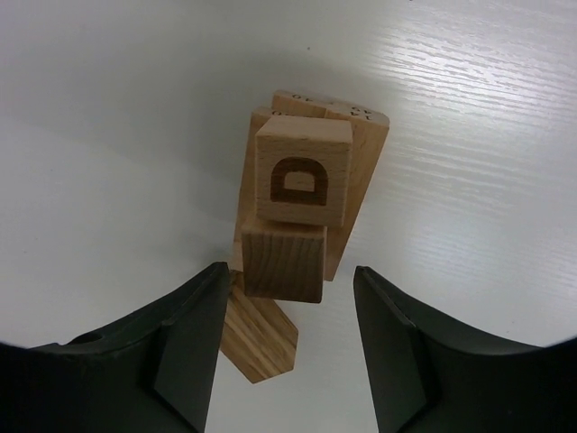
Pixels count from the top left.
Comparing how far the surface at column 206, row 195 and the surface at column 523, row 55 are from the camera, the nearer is the surface at column 523, row 55.
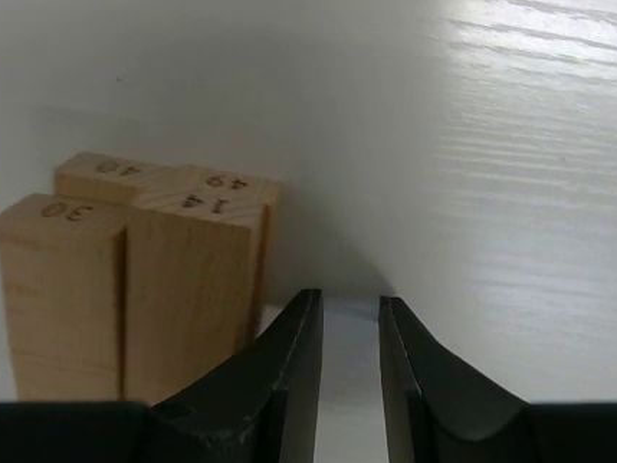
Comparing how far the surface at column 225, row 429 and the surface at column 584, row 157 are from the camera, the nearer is the surface at column 225, row 429.
